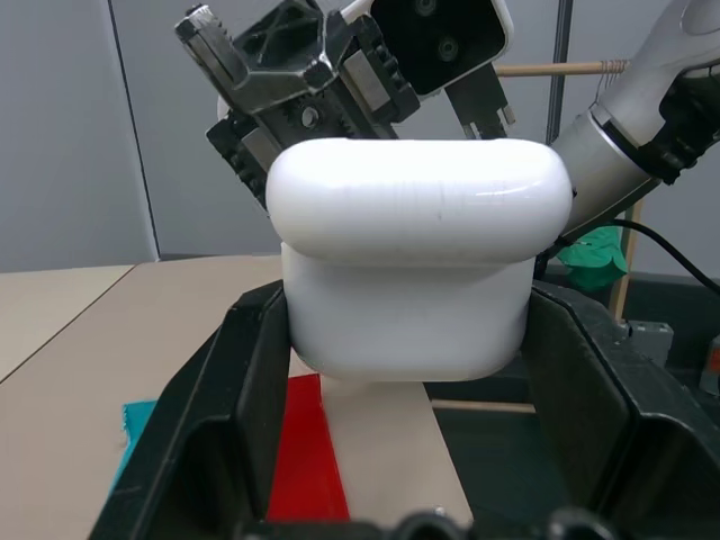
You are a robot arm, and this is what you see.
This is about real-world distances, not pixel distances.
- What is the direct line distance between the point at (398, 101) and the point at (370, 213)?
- About 8.9 centimetres, straight-line.
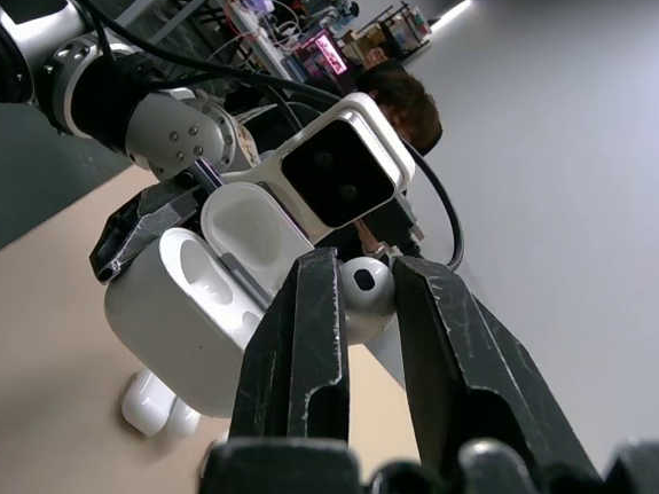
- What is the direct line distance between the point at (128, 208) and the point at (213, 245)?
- About 2.9 centimetres, straight-line.
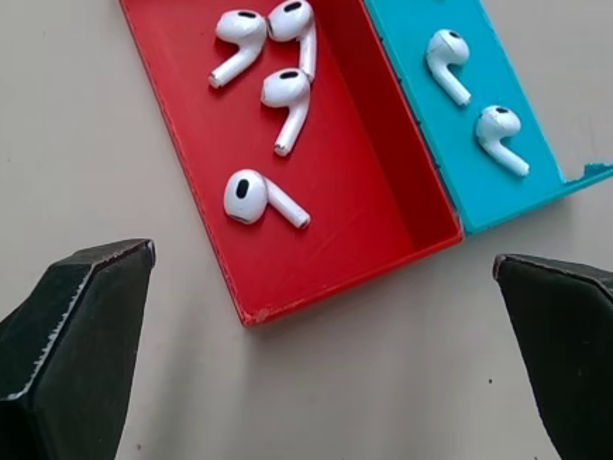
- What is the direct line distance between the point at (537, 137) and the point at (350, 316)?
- About 11.0 centimetres, straight-line.
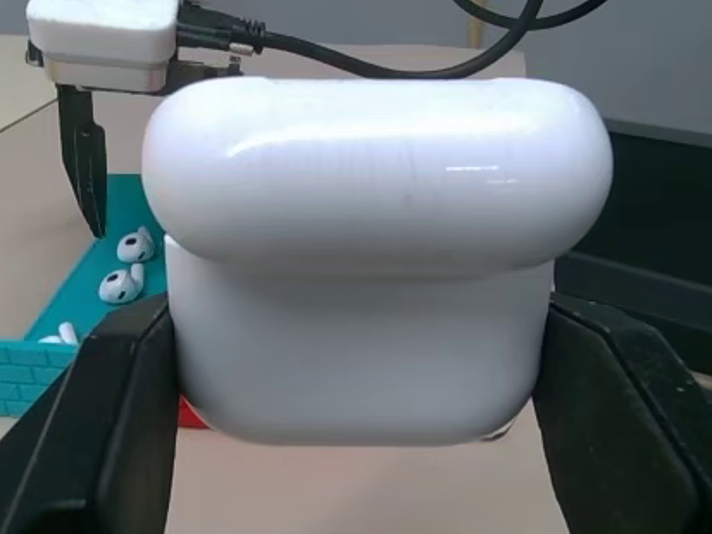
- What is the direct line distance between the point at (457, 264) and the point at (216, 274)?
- About 2.8 centimetres, straight-line.
